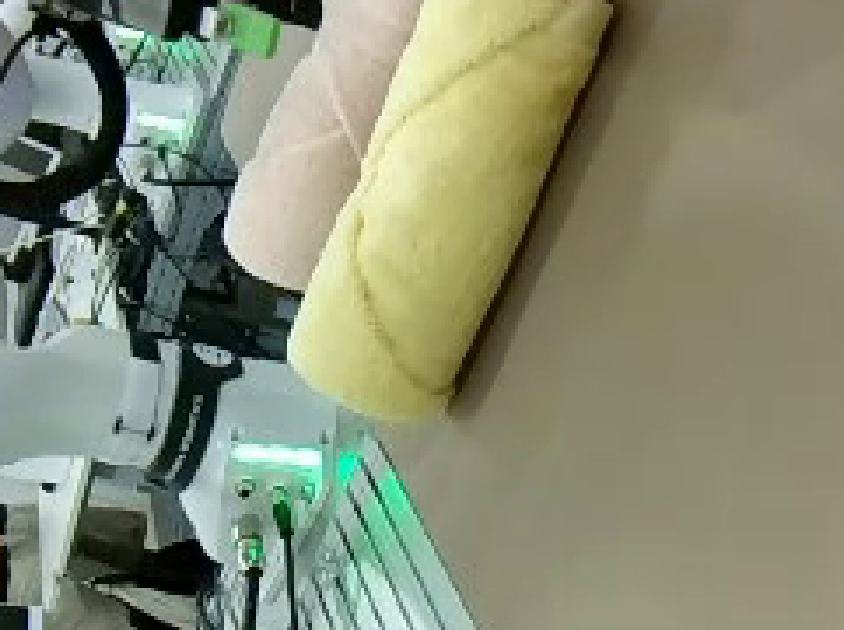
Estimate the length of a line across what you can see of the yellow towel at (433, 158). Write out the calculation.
Real size ≈ 7.2 cm
Edges: (376, 136), (532, 198)
Apparent size = sqrt((532 - 376)^2 + (198 - 136)^2) = 168 px
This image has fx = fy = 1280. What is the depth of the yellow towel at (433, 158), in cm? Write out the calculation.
Depth = focal length * real size / apparent size = 1280 * 7.2 / 168 = 54.9 cm
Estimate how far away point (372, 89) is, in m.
0.657
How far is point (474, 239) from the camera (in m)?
0.537
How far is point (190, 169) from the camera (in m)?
2.085
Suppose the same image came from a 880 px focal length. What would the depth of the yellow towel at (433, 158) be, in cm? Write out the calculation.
Depth = focal length * real size / apparent size = 880 * 7.2 / 168 = 37.7 cm
